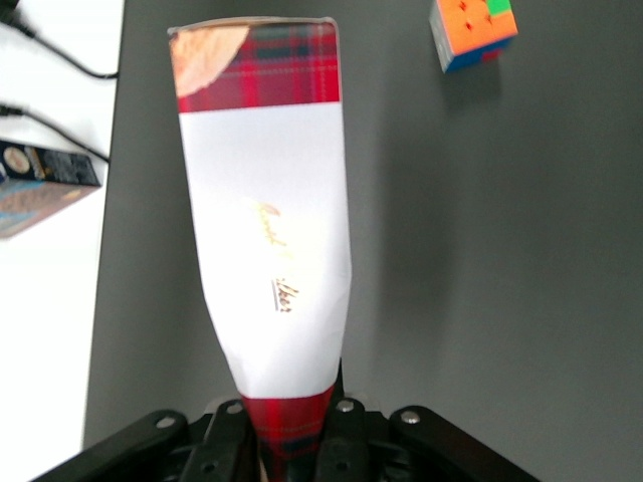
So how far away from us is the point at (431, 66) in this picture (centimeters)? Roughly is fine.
The camera is 38 cm from the point at (431, 66).

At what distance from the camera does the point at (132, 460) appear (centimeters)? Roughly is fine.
Looks like 10 cm.

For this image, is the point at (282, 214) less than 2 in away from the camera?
no

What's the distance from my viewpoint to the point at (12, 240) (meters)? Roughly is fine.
I'd say 0.48 m.

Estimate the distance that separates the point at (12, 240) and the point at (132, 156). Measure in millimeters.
Looks like 194 mm.

